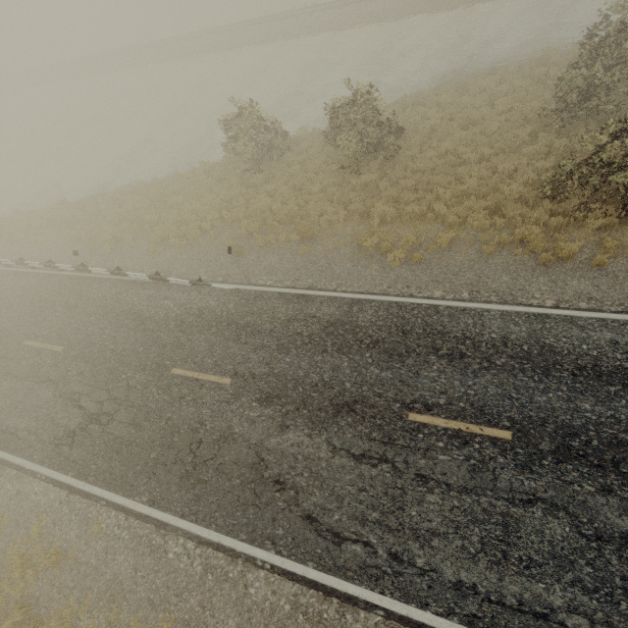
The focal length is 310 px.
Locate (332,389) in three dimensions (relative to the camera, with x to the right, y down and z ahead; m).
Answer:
(0.50, 2.06, 8.63)

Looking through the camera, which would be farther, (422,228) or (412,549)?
(422,228)

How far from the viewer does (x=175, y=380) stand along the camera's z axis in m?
9.94

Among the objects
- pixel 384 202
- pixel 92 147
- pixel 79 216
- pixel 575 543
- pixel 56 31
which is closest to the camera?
pixel 575 543

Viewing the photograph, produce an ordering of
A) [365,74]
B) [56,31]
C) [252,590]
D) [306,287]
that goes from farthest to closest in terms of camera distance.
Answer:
[56,31] > [365,74] > [306,287] > [252,590]

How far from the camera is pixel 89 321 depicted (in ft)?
40.7

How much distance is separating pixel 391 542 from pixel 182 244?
13349 mm

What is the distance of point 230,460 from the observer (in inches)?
323

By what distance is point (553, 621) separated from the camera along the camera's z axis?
5.48m

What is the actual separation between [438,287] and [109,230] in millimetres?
15271

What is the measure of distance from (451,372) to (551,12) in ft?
87.0

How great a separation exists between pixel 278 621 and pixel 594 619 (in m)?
5.73

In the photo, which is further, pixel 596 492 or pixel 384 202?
pixel 384 202

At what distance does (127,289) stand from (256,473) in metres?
9.61

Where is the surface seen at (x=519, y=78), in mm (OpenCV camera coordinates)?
(10066, -11555, 15375)

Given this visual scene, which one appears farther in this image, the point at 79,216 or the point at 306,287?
the point at 79,216

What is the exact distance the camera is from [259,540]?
7141mm

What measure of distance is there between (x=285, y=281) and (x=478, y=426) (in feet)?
24.9

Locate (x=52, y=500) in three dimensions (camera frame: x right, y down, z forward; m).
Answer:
(-7.42, 5.30, 8.91)

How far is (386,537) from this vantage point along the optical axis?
6.62 m

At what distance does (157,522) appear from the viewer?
7887mm

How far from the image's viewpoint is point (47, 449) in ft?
31.7
